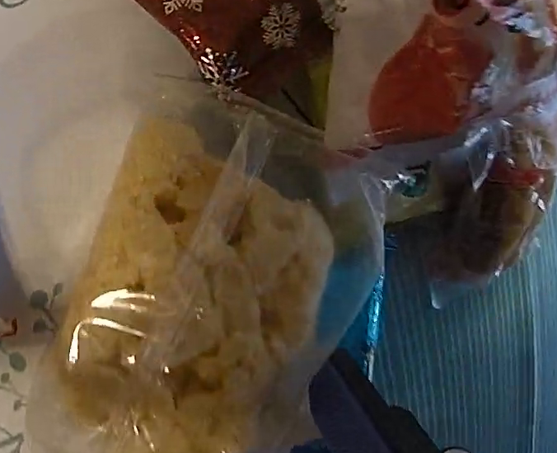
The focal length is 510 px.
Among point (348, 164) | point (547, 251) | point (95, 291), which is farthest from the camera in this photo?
point (547, 251)

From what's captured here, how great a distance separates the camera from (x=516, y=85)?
0.356 ft

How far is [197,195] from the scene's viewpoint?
0.112 meters

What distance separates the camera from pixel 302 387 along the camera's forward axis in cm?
12.6

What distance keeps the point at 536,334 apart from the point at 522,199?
0.098 m

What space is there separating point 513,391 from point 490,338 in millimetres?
38

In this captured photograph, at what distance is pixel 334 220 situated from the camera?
128mm

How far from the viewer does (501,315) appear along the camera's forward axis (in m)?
0.201

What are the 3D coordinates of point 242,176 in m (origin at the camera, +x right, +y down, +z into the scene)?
(-0.008, -0.011, 0.114)

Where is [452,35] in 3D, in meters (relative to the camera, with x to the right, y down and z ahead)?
(0.038, -0.038, 0.095)

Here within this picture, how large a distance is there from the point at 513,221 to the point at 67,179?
137 millimetres

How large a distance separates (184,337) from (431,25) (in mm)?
87

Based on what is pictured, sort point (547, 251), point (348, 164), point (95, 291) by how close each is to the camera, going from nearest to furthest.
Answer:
point (95, 291) → point (348, 164) → point (547, 251)

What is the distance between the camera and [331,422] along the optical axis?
0.106 m

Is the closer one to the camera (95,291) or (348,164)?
(95,291)

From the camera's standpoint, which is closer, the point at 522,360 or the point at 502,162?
the point at 502,162

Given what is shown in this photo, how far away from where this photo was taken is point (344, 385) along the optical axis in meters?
0.102

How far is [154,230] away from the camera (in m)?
0.110

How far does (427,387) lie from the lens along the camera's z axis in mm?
188

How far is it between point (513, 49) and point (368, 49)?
0.036 metres

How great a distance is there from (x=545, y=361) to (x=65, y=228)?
22.3cm

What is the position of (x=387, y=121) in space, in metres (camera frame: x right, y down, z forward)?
(0.027, -0.024, 0.117)
